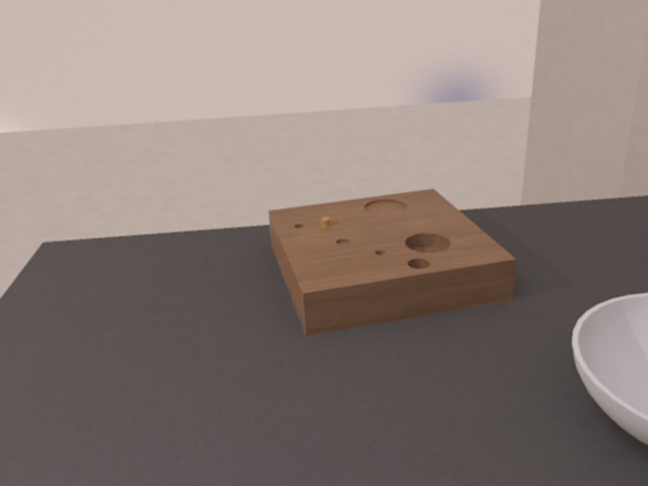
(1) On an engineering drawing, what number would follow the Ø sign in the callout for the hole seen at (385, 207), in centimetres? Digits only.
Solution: 4
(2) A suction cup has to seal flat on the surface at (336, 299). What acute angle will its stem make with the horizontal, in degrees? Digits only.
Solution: 0
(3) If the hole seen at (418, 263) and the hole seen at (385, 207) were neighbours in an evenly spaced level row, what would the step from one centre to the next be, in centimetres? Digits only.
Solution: 12
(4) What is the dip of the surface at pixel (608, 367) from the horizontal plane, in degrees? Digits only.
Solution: 39
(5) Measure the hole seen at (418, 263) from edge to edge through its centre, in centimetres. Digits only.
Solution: 2
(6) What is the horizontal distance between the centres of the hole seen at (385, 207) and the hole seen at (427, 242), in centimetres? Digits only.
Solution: 8
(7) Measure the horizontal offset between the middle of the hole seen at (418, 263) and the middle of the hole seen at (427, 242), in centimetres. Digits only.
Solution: 4
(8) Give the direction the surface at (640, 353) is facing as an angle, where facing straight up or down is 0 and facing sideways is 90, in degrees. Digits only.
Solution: 37
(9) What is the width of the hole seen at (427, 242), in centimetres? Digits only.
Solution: 4
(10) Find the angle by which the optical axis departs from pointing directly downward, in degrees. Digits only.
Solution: 65
